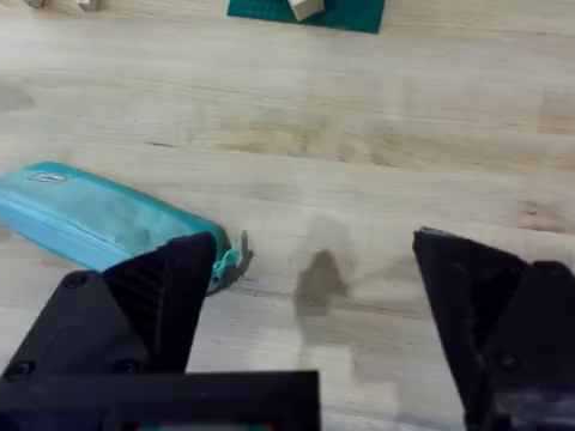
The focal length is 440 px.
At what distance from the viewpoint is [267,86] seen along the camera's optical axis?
442 millimetres

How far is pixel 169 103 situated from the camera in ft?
1.504

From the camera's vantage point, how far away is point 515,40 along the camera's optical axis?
0.406 meters

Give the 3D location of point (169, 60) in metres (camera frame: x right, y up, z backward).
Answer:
(-0.124, 0.164, -0.466)

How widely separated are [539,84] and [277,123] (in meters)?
0.251

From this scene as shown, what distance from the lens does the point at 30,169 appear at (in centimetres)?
42.6

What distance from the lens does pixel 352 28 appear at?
0.434 m

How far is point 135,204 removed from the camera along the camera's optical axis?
0.384 m

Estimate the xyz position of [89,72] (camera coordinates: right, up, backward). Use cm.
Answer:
(-21.2, 15.4, -48.1)

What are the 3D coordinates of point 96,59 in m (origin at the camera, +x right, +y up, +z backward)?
(-0.205, 0.169, -0.482)

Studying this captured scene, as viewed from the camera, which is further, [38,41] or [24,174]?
[38,41]

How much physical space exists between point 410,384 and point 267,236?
0.183 meters

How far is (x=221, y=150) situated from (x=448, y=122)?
222 mm

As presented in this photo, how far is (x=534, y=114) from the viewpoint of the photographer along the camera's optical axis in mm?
392

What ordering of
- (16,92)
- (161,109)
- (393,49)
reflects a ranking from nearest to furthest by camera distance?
(393,49), (161,109), (16,92)

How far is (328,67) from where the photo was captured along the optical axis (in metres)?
0.434

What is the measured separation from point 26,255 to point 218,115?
240 mm

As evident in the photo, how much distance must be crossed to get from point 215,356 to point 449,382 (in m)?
0.209

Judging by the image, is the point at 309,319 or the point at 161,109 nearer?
the point at 309,319

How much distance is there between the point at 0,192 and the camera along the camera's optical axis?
0.372 metres

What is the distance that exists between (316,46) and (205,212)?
201mm

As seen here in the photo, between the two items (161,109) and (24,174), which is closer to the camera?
(24,174)

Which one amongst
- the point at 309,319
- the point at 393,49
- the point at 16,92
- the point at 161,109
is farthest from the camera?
the point at 16,92
